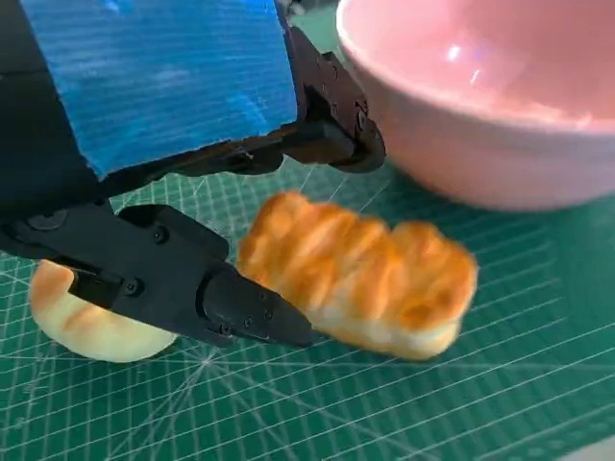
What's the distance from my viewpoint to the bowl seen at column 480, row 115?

0.141 metres

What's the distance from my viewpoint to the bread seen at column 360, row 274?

0.177 metres

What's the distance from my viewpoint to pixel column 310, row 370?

0.186 metres

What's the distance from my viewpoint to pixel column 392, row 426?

0.167 metres

